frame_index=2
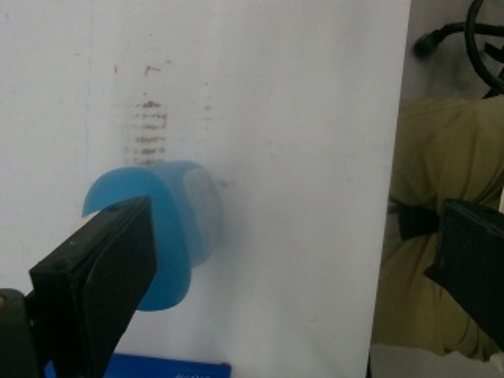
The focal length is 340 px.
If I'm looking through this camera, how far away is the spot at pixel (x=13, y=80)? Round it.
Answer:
Roughly 33 cm.
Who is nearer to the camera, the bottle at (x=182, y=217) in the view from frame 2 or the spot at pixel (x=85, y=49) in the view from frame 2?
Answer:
The bottle at (x=182, y=217) in the view from frame 2 is closest.
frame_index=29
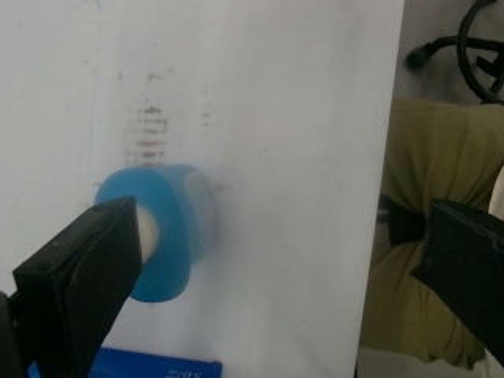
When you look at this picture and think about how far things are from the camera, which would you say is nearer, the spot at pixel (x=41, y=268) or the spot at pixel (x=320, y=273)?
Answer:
I'd say the spot at pixel (x=41, y=268).
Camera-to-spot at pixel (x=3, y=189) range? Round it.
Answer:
The depth is 35 cm.
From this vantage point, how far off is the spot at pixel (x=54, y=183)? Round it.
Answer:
Estimated at 35 cm.
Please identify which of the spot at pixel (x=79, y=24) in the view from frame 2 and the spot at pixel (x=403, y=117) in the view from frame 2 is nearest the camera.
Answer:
Closer: the spot at pixel (x=79, y=24) in the view from frame 2
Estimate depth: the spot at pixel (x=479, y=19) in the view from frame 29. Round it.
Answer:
Somewhere near 95 cm.
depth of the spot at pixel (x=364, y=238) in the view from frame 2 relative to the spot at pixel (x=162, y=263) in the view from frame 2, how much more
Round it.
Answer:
Around 16 cm deeper.
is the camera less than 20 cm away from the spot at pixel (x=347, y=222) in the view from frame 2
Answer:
Nope
